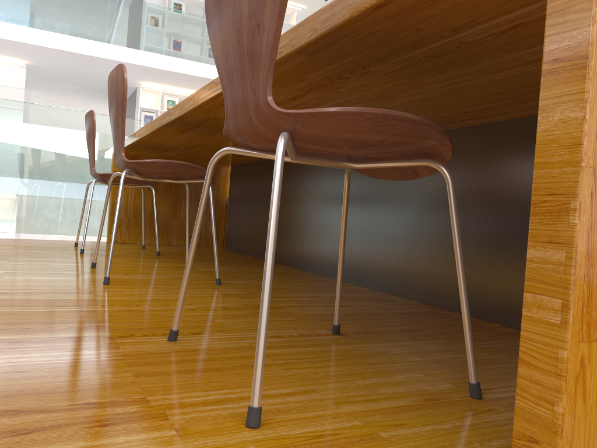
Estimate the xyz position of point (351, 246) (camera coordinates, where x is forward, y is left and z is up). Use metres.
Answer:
(2.07, -0.21, -0.09)

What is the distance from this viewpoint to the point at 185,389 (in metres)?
0.72

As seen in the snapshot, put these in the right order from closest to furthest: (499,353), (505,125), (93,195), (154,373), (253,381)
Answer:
(253,381) < (154,373) < (499,353) < (505,125) < (93,195)

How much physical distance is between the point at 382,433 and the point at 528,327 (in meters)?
0.24

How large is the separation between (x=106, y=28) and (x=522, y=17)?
26.1ft

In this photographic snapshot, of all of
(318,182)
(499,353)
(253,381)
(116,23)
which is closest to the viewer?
(253,381)

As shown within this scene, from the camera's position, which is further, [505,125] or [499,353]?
[505,125]

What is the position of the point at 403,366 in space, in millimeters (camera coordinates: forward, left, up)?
(917, -186, -253)

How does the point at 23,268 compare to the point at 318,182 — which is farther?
the point at 318,182

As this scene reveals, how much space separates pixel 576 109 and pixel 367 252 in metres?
1.54

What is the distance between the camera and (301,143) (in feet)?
2.52

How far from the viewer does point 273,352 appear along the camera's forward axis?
0.95m

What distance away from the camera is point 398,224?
1.81m

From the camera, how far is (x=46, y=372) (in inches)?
29.4

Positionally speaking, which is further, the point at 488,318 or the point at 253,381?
the point at 488,318

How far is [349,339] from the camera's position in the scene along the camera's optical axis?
1.09 meters

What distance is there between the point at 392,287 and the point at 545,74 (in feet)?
4.60

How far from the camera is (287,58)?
1.01m

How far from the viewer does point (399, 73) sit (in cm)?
105

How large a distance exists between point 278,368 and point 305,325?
0.35m

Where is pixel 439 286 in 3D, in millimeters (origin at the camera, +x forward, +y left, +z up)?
(1612, -441, -194)

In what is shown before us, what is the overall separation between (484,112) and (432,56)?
0.48 m

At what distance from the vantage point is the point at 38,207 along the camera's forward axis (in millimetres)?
3077
